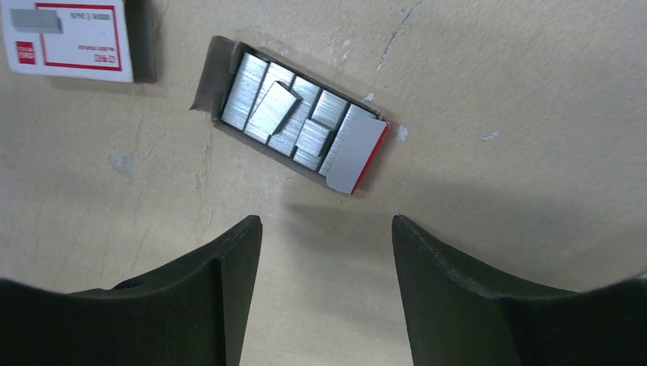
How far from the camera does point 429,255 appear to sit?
97 millimetres

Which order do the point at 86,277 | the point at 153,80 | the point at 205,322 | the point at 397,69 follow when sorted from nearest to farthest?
the point at 205,322 < the point at 397,69 < the point at 153,80 < the point at 86,277

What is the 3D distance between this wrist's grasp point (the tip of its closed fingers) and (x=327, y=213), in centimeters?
1.6

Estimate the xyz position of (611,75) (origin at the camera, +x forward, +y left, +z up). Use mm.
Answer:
(125, -108, 43)

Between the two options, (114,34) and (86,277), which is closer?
(114,34)

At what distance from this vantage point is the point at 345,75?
0.476 feet

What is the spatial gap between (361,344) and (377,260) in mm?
53

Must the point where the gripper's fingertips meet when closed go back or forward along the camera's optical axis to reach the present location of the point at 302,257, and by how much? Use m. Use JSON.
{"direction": "forward", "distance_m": 0.025}

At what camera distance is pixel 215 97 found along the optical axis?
0.496ft

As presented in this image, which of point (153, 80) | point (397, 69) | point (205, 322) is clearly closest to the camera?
point (205, 322)

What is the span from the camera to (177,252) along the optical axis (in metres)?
0.191

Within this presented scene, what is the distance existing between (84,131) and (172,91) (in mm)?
62

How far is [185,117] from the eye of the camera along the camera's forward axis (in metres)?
0.166

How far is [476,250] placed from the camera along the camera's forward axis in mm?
155

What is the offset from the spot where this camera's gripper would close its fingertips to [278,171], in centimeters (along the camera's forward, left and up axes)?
(1.5, 2.4, 2.3)

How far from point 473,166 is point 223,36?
4.81 inches

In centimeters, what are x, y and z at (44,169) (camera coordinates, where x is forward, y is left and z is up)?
(19.4, 16.9, 1.1)

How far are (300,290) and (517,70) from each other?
0.146m

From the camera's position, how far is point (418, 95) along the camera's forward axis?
14.1cm

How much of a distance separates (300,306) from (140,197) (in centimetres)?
10.9

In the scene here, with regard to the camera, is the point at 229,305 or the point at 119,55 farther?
the point at 119,55

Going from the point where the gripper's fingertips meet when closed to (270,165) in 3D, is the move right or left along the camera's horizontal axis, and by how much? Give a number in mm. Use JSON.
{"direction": "left", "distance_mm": 28}

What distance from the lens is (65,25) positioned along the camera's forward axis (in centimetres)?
14.8

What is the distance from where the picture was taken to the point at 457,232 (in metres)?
0.154

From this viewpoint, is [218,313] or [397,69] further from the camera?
[397,69]

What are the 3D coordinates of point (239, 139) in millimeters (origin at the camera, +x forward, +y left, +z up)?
(162, 44, 24)

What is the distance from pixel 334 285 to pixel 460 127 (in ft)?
0.329
